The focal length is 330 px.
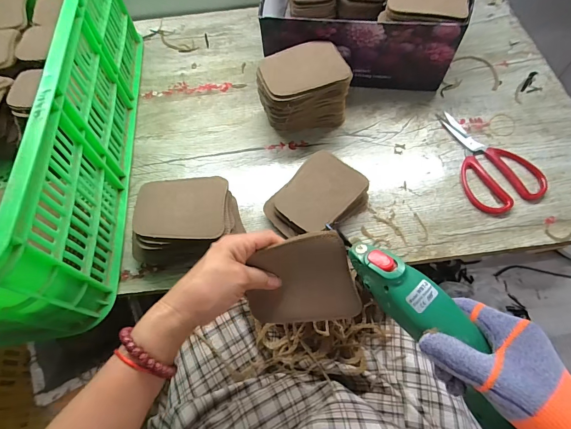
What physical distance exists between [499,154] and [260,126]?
379mm

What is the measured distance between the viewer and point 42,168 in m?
0.314

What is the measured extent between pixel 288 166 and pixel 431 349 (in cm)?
34.6

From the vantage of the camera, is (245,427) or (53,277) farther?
(245,427)

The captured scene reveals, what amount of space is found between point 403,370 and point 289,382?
0.496ft

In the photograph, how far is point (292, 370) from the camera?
42.3 centimetres

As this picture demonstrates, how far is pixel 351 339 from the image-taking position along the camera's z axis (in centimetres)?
45.6

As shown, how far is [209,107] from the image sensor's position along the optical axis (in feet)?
1.956

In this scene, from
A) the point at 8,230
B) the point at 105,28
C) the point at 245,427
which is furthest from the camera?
the point at 105,28

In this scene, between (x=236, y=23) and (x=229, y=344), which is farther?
(x=236, y=23)

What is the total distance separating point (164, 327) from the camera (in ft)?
0.894

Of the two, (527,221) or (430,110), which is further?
(430,110)

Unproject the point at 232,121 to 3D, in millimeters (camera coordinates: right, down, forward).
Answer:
(-92, -161, 577)

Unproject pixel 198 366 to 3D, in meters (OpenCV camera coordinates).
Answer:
(-0.108, 0.187, 0.410)

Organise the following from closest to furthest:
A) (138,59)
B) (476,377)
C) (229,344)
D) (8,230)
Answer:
(476,377), (8,230), (229,344), (138,59)

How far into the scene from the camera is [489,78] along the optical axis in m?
0.593

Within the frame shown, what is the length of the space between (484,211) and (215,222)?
374 millimetres

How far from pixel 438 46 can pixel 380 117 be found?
0.427ft

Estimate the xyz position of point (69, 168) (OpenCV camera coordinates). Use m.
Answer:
(-0.248, -0.053, 0.380)

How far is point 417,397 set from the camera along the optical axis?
41.2 cm

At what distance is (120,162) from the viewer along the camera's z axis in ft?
1.739

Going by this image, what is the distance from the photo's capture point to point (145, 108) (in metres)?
0.602

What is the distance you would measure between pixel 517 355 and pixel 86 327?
0.453 meters
